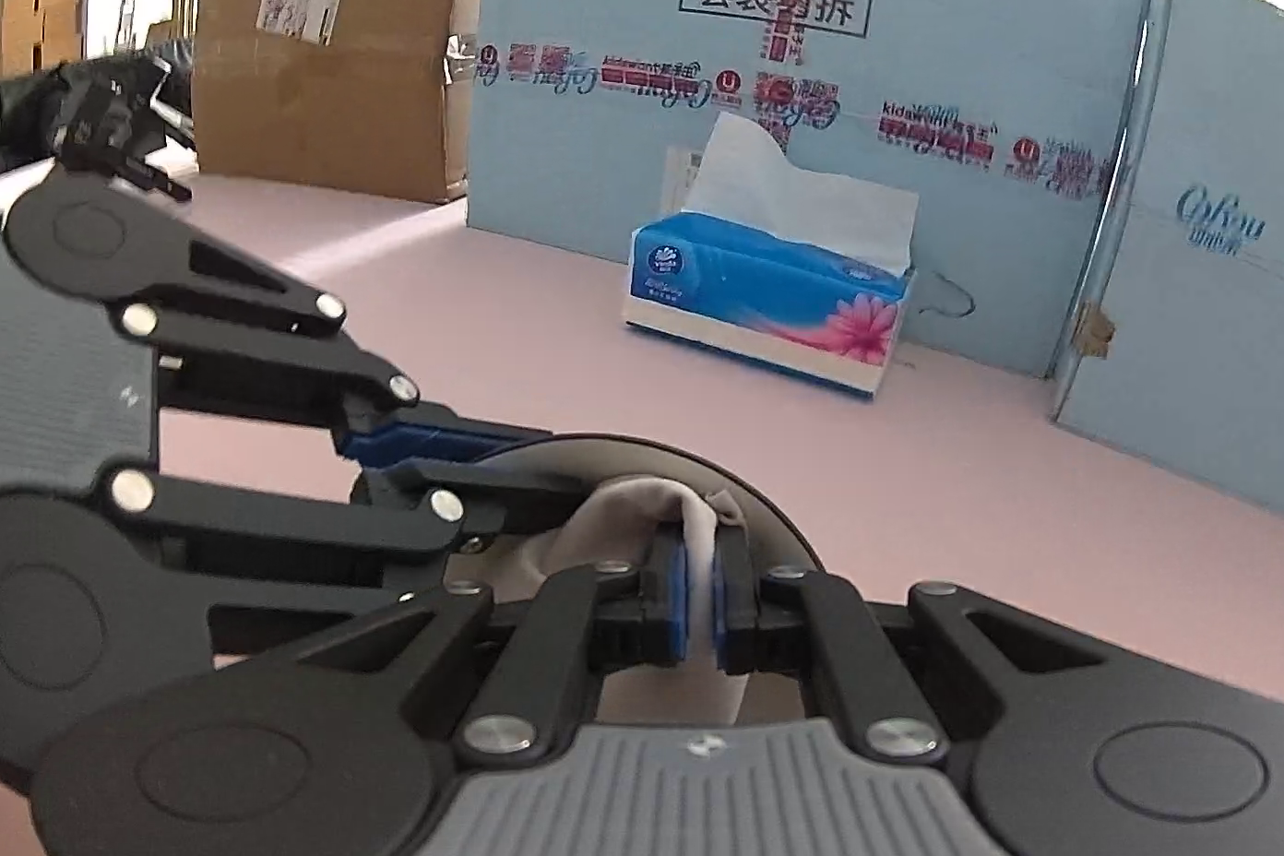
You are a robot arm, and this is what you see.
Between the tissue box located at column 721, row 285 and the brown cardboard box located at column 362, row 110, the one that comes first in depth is the tissue box.
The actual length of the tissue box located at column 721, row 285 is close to 6.2 in.
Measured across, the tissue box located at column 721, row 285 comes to 2.7 in.
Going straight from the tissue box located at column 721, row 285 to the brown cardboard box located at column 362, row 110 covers 17.9 in.
